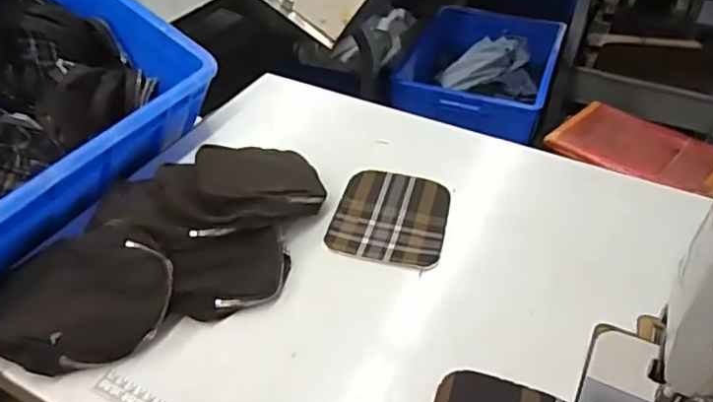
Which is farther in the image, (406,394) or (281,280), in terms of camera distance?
(281,280)

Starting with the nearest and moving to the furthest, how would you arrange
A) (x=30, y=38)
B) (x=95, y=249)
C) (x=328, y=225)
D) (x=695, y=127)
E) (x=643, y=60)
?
(x=95, y=249) < (x=328, y=225) < (x=30, y=38) < (x=695, y=127) < (x=643, y=60)

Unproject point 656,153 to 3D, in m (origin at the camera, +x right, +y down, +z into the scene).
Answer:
(0.598, -0.095, 1.211)

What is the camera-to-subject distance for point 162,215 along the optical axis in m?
0.563

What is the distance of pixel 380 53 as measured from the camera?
1.476 meters

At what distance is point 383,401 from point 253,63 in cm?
163.4

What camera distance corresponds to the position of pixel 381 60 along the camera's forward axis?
1.469 meters

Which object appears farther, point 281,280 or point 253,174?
point 253,174

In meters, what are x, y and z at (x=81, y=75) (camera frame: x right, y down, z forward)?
(-0.316, -0.144, 0.682)

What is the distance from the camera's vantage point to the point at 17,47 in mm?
777

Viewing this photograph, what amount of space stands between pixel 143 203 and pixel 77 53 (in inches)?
11.96

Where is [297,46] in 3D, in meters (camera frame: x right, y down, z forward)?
(-0.152, -0.398, 1.550)

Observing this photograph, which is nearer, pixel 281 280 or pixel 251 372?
pixel 251 372

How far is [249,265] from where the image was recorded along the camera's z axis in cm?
55.8

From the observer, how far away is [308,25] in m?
1.168

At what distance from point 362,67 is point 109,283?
3.226 feet

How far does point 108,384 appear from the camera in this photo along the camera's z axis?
476 mm

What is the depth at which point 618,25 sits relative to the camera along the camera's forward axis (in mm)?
2577

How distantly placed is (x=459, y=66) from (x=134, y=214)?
1229 millimetres

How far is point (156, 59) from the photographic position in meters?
0.731

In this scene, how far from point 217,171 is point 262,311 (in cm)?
16.5

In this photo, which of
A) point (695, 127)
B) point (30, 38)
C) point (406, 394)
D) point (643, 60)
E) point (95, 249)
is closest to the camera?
point (406, 394)

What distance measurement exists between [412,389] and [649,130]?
95.9cm
